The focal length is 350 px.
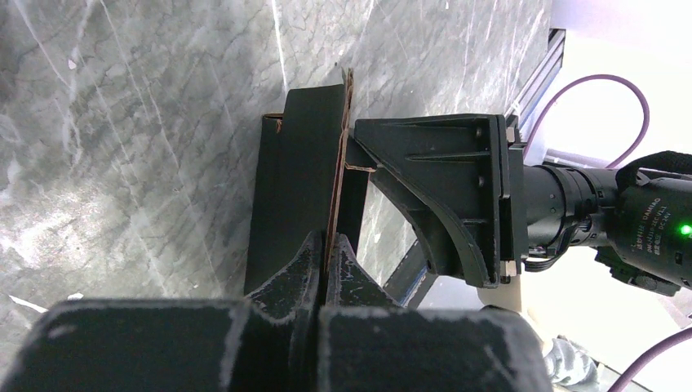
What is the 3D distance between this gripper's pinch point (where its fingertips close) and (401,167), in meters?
0.07

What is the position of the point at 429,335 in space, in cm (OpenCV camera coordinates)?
(0.8, 1.3, 3.2)

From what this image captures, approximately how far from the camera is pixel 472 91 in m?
0.40

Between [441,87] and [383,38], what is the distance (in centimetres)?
10.8

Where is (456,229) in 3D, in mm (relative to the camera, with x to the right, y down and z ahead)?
(62, 18, 196)

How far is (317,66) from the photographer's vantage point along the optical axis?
0.728 ft

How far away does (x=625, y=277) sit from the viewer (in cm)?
26.4

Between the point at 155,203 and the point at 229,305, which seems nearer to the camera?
the point at 229,305

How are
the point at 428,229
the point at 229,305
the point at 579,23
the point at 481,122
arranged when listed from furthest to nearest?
the point at 579,23
the point at 428,229
the point at 481,122
the point at 229,305

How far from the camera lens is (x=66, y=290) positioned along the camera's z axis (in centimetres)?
16.0

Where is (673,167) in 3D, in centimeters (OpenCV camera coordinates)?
(21.2, -2.0, 22.4)

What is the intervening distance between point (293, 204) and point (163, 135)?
0.234 feet

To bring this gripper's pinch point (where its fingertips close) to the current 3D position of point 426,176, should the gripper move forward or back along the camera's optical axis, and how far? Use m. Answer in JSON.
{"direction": "forward", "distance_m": 0.052}

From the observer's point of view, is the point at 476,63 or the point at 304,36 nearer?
the point at 304,36

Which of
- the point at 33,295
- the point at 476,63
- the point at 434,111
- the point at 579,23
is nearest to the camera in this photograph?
the point at 33,295

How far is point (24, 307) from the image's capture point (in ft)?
0.49

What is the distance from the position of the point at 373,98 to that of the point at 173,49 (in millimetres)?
152

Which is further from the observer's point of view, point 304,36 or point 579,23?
point 579,23

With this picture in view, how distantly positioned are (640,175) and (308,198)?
0.21 meters

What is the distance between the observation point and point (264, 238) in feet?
0.70

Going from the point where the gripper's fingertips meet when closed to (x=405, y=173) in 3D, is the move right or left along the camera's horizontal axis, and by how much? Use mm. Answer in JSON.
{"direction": "right", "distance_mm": 41}

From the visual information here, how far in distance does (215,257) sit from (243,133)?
0.08 meters

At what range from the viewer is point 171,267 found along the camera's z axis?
195 mm

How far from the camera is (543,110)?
23.12 inches

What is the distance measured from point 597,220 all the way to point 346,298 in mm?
212

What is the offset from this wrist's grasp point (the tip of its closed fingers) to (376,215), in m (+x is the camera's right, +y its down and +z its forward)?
(0.036, -0.001, 0.186)

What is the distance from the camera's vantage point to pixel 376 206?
33.0 cm
